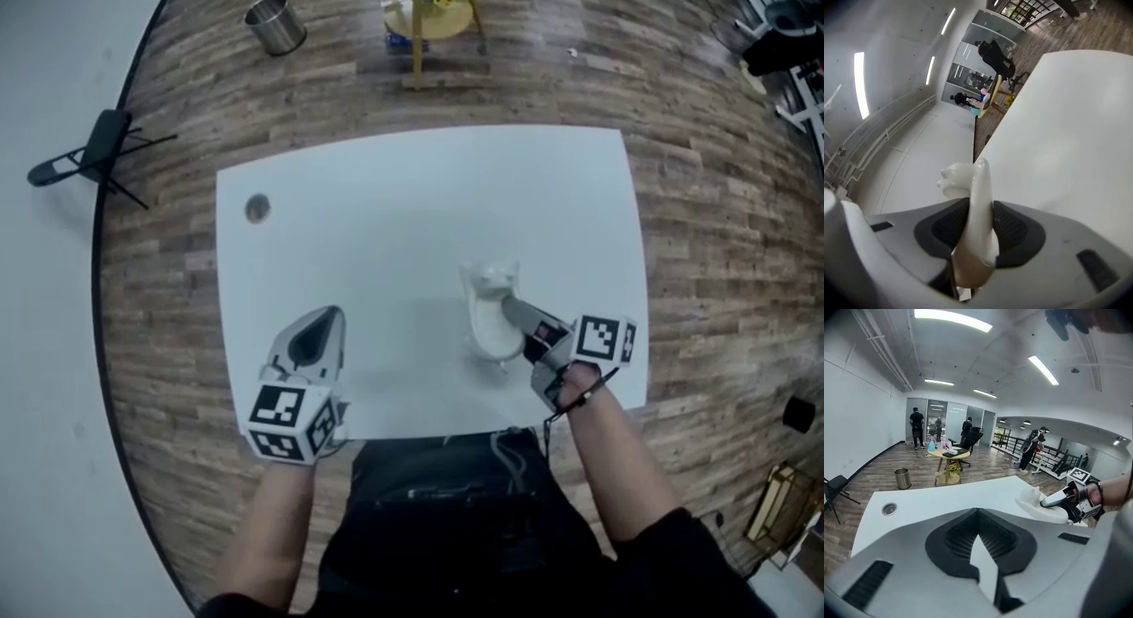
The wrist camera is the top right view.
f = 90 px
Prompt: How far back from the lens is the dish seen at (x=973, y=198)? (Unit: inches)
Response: 3.7 in, roughly.

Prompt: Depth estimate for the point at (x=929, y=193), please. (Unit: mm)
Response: The camera is 1986 mm from the point at (x=929, y=193).

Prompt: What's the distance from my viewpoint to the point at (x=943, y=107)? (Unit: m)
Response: 4.726 m from the camera.

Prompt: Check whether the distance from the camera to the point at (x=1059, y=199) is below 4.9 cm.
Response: no

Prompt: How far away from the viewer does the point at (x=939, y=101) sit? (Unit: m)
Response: I'd say 4.749 m.

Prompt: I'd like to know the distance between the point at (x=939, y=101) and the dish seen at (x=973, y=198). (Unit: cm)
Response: Straight line: 611.0 cm.

